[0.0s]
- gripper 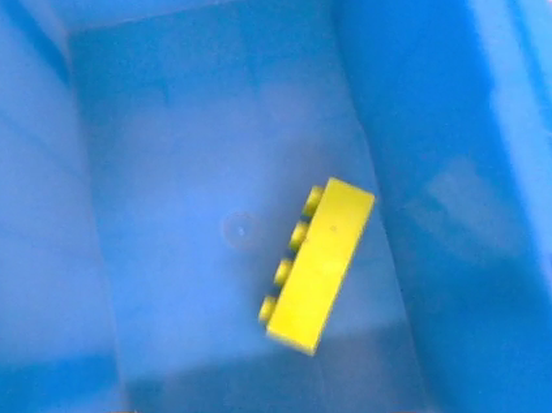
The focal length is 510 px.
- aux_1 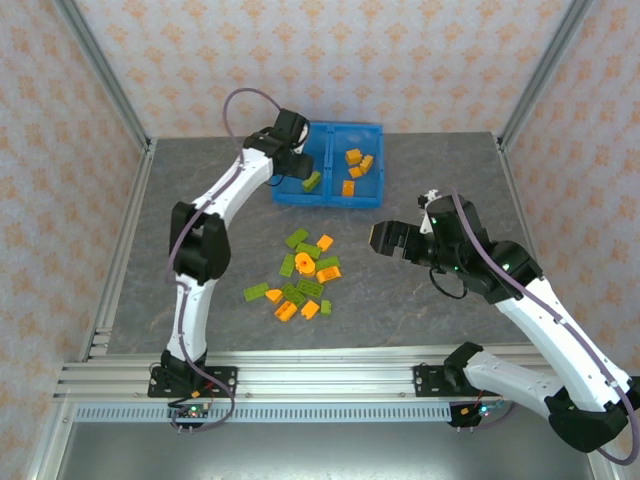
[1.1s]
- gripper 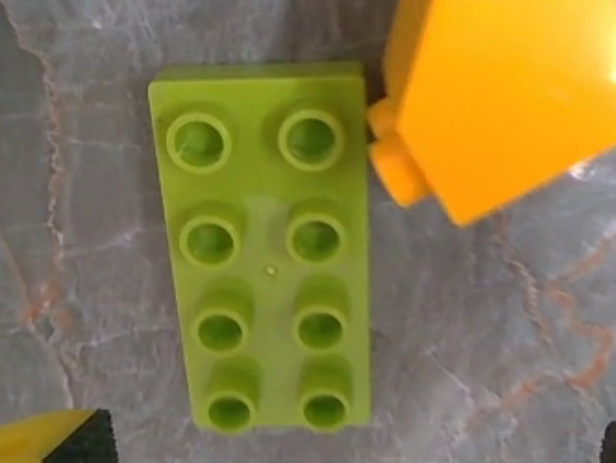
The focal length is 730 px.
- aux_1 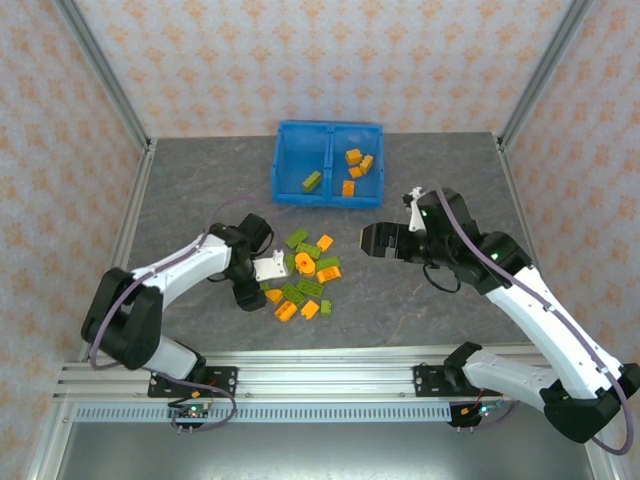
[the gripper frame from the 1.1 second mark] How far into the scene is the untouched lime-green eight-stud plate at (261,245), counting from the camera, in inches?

Approximately 4.6 inches.

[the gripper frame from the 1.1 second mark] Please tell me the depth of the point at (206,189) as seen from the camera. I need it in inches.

Maybe 4.4 inches.

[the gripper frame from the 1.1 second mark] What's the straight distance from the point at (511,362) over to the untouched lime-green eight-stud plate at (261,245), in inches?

Close to 2.1 inches.

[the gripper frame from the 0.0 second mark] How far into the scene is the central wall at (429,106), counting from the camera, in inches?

It's 6.4 inches away.

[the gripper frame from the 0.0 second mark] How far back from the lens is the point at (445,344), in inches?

Depth: 7.2 inches.

